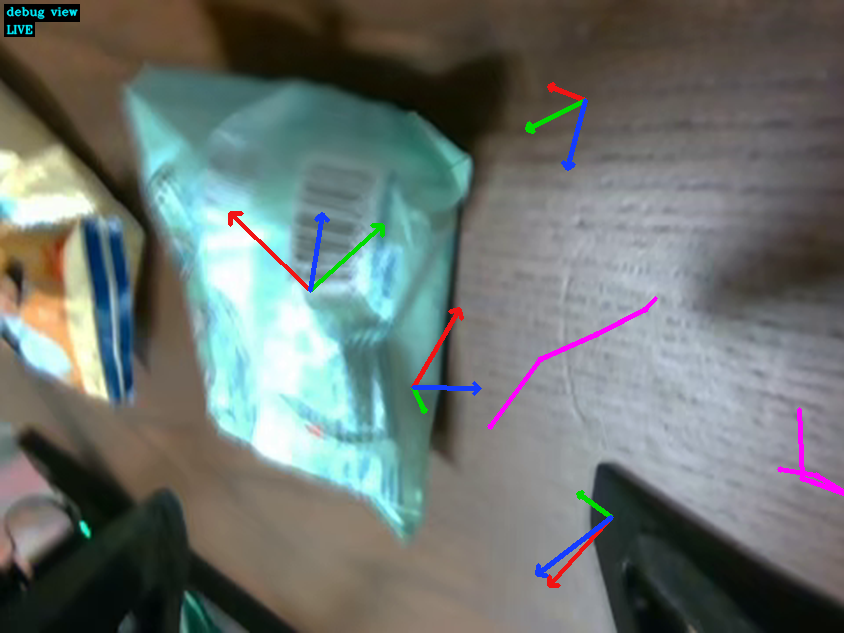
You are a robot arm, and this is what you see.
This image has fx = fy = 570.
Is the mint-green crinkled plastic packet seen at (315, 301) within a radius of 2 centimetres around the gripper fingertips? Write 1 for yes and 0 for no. 0
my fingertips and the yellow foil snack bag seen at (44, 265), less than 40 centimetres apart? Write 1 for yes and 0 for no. 1
